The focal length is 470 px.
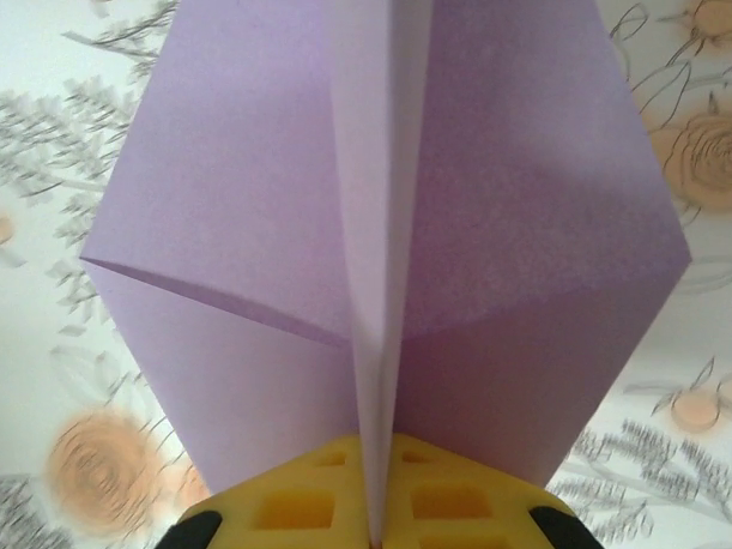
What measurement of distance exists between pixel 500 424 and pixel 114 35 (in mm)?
161

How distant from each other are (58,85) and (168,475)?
0.432 feet

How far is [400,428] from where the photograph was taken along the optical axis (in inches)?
3.43

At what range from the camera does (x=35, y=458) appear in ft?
0.512

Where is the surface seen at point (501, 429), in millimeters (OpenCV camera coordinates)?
(26, 30, 90)

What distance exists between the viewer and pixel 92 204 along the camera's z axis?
0.496 ft

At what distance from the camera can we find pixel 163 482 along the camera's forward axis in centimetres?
14.9

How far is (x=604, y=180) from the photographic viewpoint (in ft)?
0.284

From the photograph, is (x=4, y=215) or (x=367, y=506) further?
(x=4, y=215)

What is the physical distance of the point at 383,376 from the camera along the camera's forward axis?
0.078m

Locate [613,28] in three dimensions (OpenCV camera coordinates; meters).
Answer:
(0.068, -0.067, 0.126)

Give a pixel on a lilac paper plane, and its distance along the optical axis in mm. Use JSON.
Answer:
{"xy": [508, 229], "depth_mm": 87}

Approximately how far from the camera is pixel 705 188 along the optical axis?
0.124 m

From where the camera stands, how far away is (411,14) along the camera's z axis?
3.54 inches

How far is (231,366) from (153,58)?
0.111 meters

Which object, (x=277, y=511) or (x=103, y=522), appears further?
(x=103, y=522)

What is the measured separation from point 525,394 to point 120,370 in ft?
0.415

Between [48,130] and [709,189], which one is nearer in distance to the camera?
[709,189]
